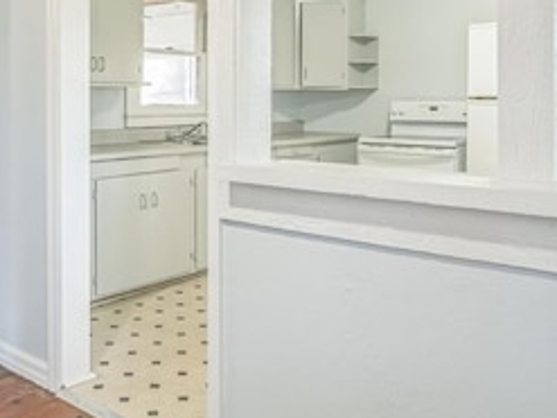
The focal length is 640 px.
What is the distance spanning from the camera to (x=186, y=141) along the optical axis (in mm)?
4735

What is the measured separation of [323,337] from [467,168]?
3.12 metres

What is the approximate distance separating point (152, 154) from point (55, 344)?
150 centimetres

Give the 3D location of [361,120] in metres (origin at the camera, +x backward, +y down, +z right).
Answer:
(-5.80, -0.82, 0.72)

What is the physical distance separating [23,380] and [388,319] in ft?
6.39

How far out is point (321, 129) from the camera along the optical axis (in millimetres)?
5995

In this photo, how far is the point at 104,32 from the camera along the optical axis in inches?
154

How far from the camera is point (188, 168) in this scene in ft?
14.2

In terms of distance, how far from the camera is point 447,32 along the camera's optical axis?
523 cm

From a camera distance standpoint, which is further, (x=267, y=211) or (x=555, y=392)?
(x=267, y=211)

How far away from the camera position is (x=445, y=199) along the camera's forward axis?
174 centimetres

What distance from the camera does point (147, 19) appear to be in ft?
15.3

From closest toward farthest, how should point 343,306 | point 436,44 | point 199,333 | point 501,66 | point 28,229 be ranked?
point 501,66 → point 343,306 → point 28,229 → point 199,333 → point 436,44

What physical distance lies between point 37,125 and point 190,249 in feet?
6.01

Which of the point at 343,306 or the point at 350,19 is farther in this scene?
the point at 350,19

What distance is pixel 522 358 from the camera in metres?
1.73

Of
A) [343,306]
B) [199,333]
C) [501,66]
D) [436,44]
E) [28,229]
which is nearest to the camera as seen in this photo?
[501,66]

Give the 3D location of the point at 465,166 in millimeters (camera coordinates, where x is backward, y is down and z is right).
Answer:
(-4975, -358, 1359)

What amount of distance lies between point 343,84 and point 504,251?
3.92 metres

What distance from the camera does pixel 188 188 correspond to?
4.37 meters

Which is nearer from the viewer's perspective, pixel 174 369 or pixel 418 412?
pixel 418 412

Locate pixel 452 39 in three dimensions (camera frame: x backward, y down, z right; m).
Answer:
(-5.21, -1.39, 1.38)

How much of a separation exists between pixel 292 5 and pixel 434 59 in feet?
4.12
